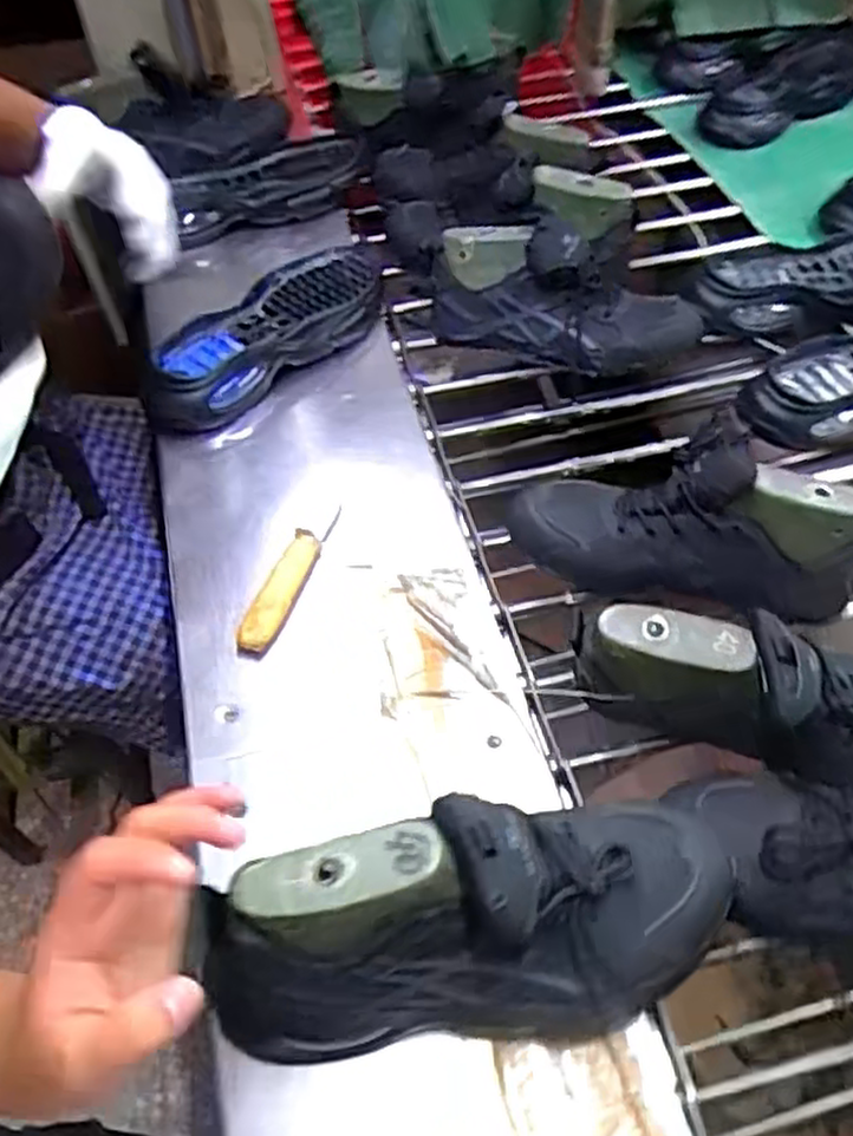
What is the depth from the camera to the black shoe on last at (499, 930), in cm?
44.8
